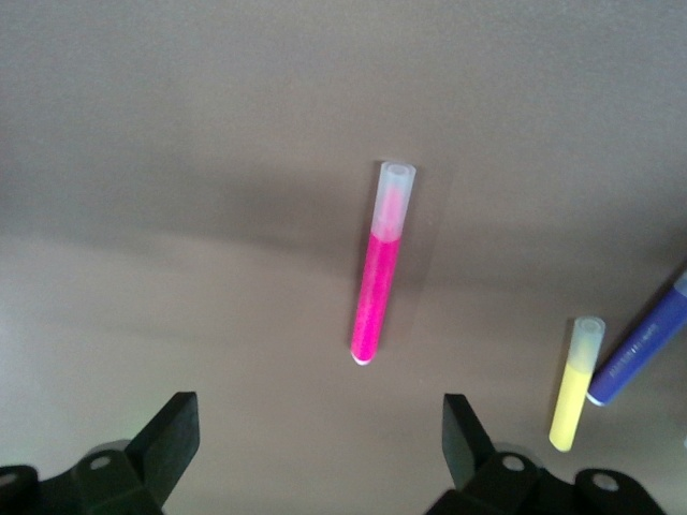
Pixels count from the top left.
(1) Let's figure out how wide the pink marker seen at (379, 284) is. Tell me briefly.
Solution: About 1.6 cm across.
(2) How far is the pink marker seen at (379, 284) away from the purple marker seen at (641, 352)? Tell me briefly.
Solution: About 15.8 cm.
